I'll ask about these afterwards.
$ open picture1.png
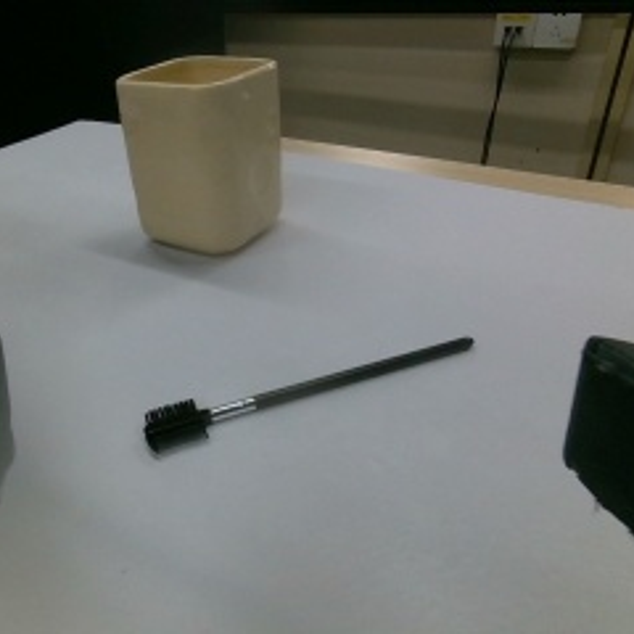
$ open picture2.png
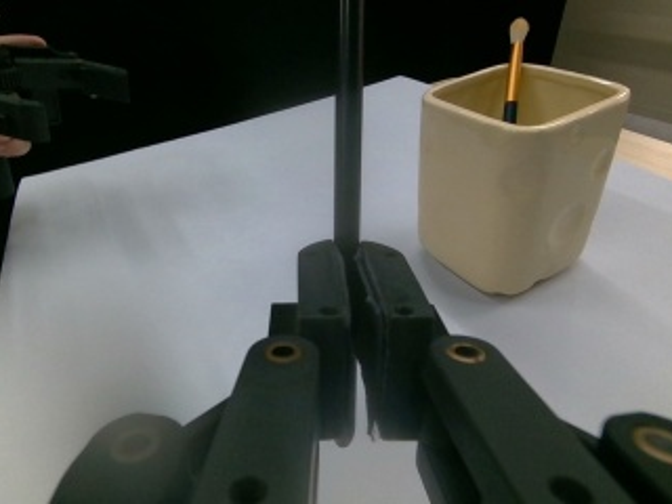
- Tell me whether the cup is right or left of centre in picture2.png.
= right
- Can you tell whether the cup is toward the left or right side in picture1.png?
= left
